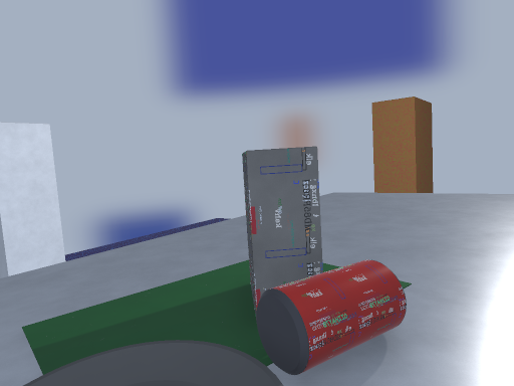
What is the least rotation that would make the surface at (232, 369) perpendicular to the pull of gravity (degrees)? ~34°
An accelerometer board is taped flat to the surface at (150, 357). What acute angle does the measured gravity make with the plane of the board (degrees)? ~56°
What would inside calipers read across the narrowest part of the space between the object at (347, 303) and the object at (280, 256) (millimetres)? ~5 mm
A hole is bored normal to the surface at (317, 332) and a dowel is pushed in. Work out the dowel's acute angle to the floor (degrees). ~14°
